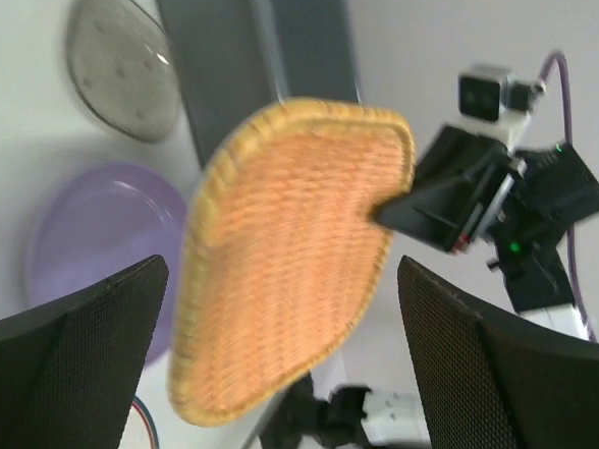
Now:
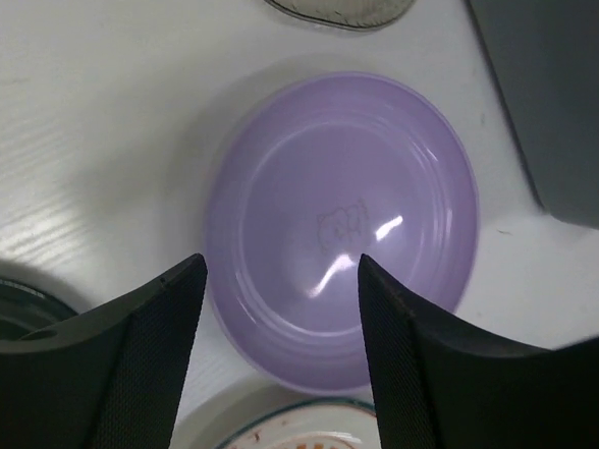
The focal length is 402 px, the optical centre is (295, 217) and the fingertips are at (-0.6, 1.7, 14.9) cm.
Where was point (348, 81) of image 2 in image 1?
[132, 169]
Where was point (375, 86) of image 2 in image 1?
[147, 174]
